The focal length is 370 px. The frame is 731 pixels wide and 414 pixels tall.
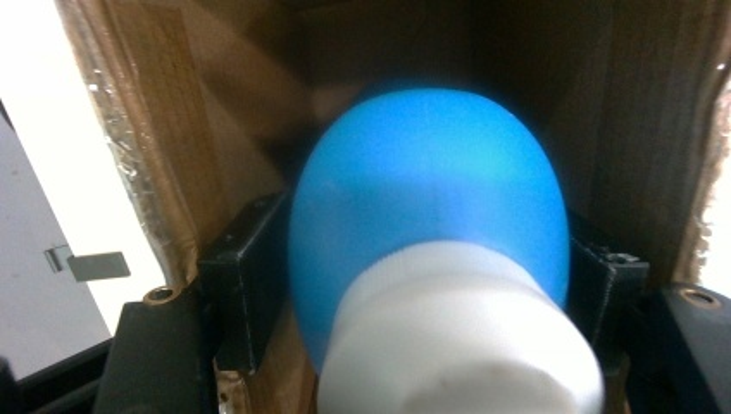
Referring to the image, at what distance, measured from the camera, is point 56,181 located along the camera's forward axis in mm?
260

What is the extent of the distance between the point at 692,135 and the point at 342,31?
17.3 centimetres

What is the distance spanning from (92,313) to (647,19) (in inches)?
16.26

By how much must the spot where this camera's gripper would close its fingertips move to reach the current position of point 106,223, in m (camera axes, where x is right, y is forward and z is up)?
(-0.198, 0.157, -0.006)

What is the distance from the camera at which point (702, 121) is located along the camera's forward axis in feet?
0.20

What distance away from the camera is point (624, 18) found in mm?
78

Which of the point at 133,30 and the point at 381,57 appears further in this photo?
the point at 381,57

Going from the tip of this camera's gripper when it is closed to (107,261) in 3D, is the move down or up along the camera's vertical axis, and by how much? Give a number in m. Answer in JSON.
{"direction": "down", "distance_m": 0.035}

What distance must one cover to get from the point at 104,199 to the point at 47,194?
0.04m

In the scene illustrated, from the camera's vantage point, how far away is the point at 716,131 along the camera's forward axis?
0.06 metres

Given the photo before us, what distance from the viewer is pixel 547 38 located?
0.318 ft

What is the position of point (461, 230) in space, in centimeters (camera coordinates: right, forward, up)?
(1.7, 6.7, -0.4)

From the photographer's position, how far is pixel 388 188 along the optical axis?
6.9 centimetres

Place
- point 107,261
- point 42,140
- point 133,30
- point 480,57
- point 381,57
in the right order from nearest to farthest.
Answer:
point 133,30 → point 480,57 → point 381,57 → point 42,140 → point 107,261

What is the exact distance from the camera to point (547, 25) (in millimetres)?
97

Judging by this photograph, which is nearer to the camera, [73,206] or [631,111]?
[631,111]

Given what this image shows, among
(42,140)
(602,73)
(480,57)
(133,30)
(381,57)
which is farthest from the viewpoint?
(42,140)

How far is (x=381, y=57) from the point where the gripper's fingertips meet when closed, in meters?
0.13

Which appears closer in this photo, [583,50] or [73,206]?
[583,50]

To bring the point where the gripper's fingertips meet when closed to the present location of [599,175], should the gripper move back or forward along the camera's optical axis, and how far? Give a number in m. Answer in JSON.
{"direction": "back", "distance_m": 0.034}

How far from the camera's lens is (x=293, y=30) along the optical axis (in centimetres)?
17.5

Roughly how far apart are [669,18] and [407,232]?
61 millimetres

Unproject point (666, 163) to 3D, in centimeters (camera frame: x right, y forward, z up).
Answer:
(5.8, 7.1, 0.8)

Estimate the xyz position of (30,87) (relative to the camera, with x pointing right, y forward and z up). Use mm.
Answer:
(-214, 237, 76)

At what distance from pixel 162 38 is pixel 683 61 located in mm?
96

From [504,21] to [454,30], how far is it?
0.06 metres

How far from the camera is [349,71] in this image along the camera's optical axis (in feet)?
0.68
